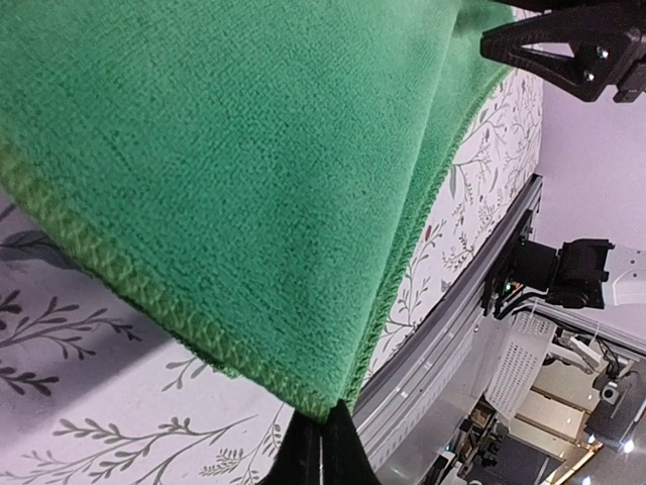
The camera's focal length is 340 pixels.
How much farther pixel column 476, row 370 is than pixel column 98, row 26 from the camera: four hundred seventy-five millimetres.
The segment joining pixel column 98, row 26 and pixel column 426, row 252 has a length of two hundred sixteen millimetres.
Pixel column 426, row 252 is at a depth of two hundred twenty-five millimetres.
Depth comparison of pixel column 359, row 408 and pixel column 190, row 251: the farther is pixel column 359, row 408.
